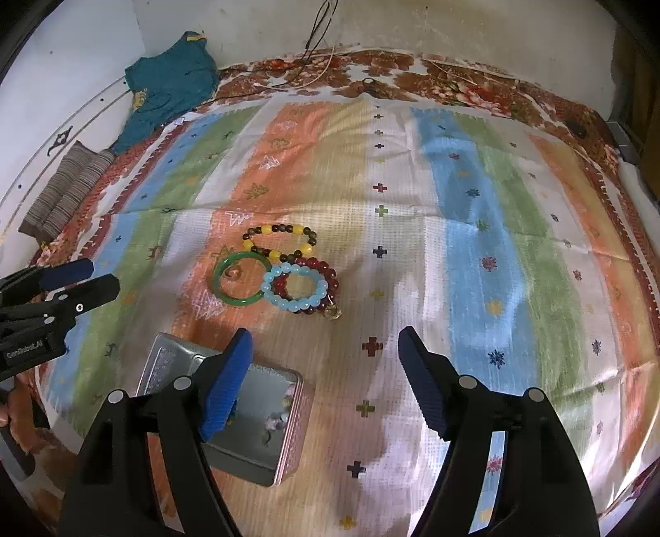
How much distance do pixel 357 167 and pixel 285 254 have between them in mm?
182

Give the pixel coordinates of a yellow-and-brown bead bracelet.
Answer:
(281,244)

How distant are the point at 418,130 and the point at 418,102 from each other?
0.18 metres

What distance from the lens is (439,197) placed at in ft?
1.08

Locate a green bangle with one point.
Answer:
(240, 282)

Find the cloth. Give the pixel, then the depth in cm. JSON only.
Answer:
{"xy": [474, 248], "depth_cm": 28.1}

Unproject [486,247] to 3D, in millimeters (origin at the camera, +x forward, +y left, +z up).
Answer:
(279, -201, 30)

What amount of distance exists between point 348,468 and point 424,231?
26.3 centimetres

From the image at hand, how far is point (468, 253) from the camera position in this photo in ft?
0.91

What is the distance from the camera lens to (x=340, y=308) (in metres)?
0.26

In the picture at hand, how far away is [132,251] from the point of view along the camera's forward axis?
0.33 m

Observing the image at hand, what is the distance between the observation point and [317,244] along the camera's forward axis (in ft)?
1.00

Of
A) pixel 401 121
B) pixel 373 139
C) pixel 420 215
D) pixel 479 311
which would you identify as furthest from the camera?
pixel 401 121

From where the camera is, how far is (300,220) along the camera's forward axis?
32.0 centimetres

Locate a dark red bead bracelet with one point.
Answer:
(333, 283)

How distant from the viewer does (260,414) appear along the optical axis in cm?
20.1

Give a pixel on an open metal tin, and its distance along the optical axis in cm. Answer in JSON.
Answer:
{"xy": [285, 434], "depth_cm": 14.1}

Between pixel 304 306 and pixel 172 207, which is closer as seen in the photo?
pixel 304 306

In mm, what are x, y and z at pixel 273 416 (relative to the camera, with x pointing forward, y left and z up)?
(198, 51, -131)

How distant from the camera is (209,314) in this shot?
0.27m

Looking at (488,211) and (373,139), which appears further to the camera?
(373,139)

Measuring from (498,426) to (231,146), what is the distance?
55.4 centimetres

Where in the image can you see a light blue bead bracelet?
[294,288]
